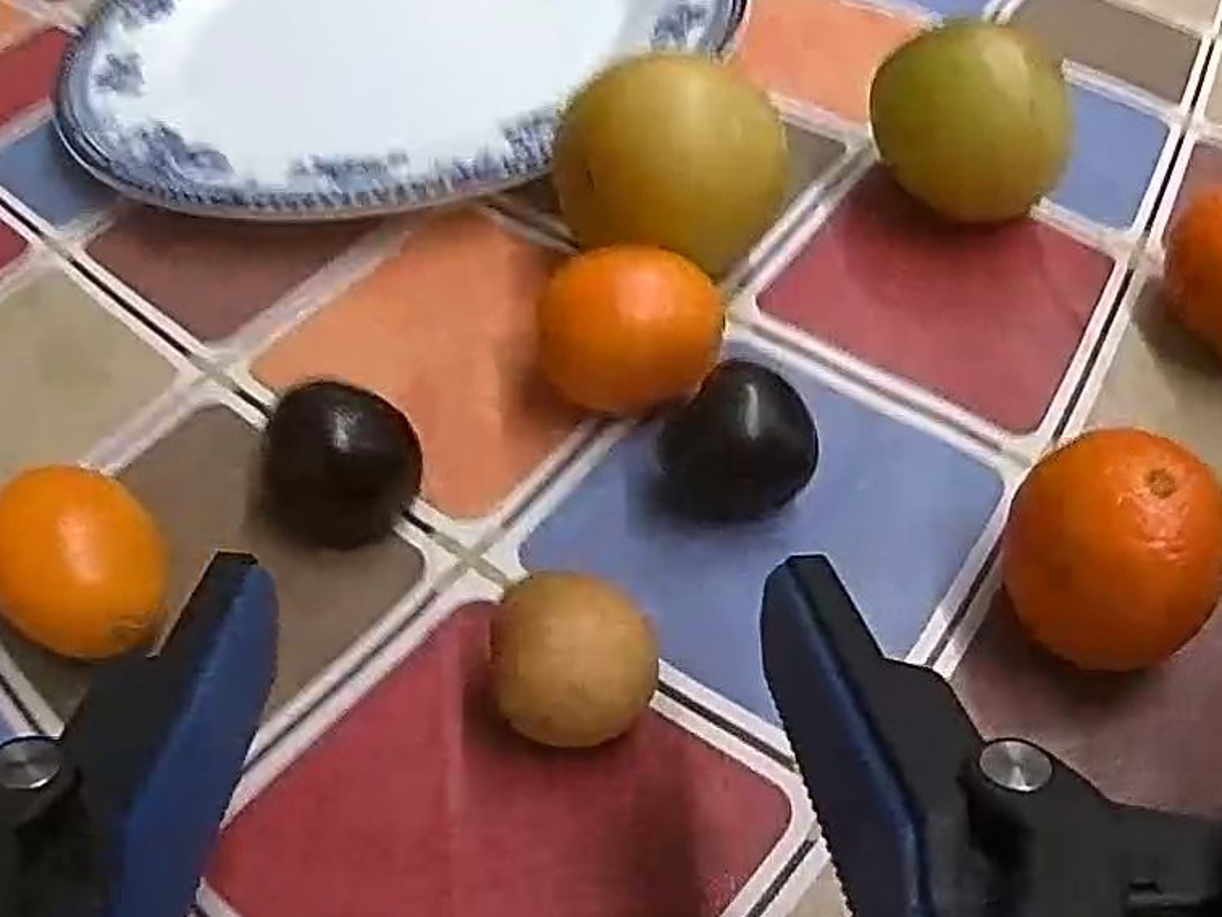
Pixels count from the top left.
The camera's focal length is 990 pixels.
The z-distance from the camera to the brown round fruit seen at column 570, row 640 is 5.3 inches.
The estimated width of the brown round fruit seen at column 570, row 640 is 0.9 inches.
